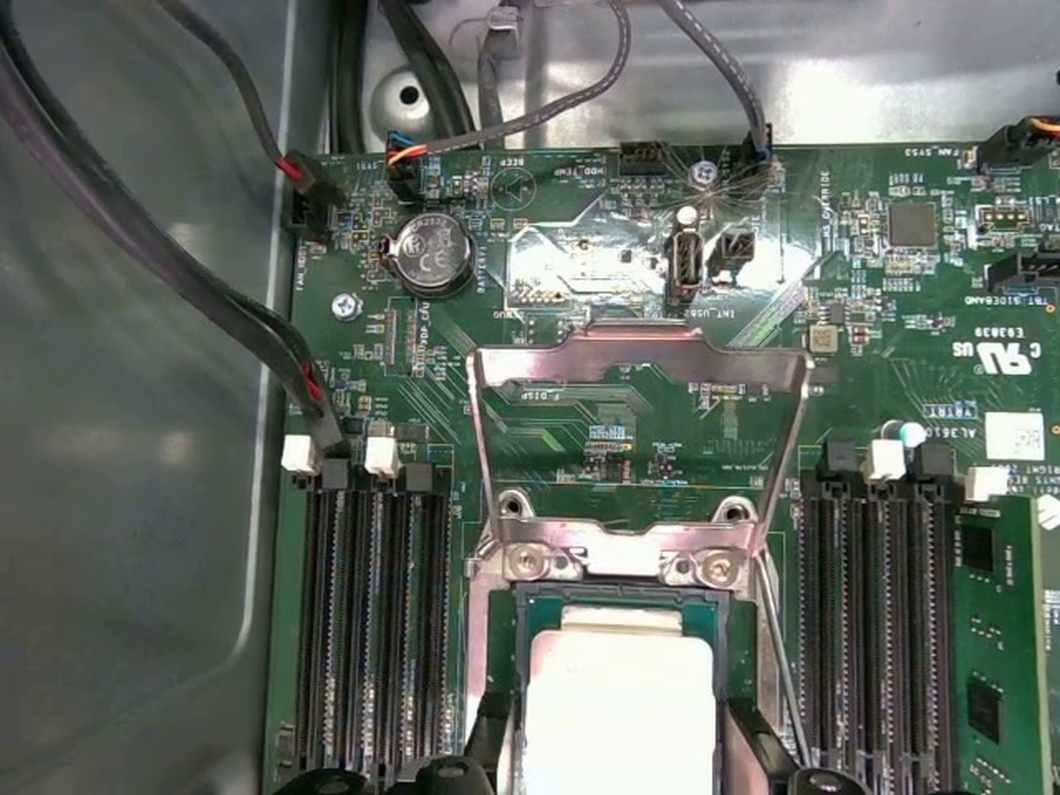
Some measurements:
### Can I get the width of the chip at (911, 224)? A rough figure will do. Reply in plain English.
Somewhere near 11 millimeters.

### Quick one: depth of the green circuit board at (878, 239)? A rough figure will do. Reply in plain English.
It's about 165 millimeters away.

